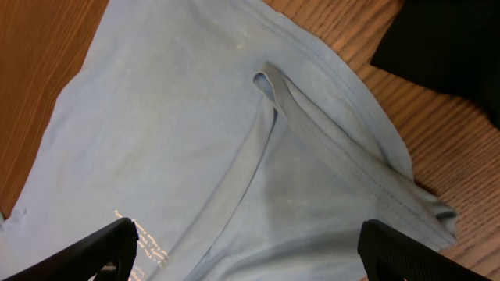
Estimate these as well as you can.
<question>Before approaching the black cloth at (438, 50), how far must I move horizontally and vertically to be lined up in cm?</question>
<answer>11.8 to the right; 5.7 up</answer>
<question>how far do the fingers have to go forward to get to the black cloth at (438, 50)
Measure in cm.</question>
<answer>9.3</answer>
